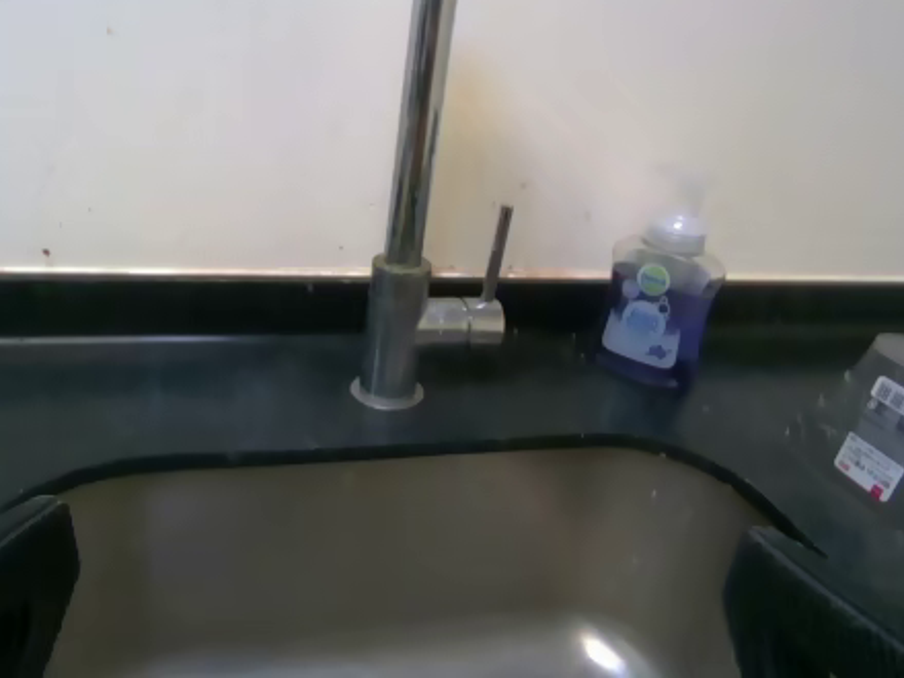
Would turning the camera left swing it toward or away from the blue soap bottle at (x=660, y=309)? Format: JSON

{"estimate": "away from"}

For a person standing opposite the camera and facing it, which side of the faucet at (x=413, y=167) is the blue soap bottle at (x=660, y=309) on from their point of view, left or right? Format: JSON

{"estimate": "left"}

